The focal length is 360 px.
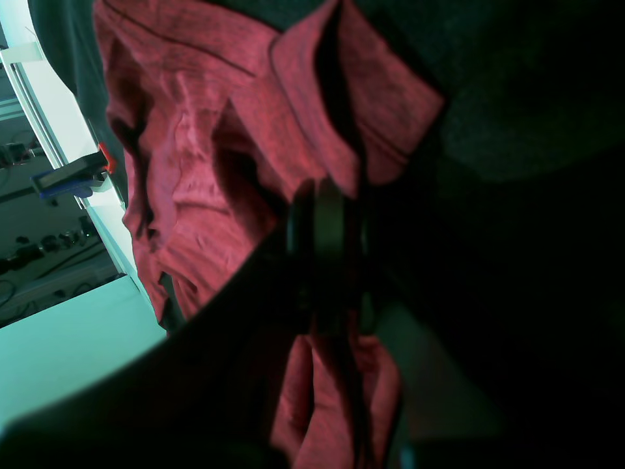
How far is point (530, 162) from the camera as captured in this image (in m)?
0.067

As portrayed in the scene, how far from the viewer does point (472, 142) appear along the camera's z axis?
75mm

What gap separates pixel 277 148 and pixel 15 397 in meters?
1.123

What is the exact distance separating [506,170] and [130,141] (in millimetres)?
270

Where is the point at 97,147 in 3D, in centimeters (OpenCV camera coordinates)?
(-30.6, -12.5, 53.9)

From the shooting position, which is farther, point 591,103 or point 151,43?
point 151,43

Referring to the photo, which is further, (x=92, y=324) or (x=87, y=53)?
(x=92, y=324)

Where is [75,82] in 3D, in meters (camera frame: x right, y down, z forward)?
(-0.283, -0.183, 0.451)

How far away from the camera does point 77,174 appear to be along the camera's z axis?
51.5cm

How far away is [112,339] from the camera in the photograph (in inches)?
39.90

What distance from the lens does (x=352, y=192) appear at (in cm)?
9.8

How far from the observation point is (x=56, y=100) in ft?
1.850

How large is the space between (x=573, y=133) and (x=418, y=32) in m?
0.038

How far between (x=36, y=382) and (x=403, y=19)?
3.839ft

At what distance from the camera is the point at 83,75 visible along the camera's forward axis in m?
0.398

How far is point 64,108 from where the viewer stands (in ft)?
1.847

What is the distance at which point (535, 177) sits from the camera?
67mm

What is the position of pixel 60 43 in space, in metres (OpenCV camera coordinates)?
(-0.272, -0.208, 0.409)

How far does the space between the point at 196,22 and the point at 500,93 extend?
107mm

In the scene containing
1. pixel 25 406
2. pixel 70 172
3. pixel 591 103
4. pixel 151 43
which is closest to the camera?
pixel 591 103

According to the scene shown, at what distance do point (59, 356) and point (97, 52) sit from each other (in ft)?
3.087

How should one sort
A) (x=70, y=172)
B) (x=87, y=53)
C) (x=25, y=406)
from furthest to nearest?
(x=25, y=406) > (x=70, y=172) > (x=87, y=53)

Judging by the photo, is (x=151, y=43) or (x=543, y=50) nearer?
(x=543, y=50)
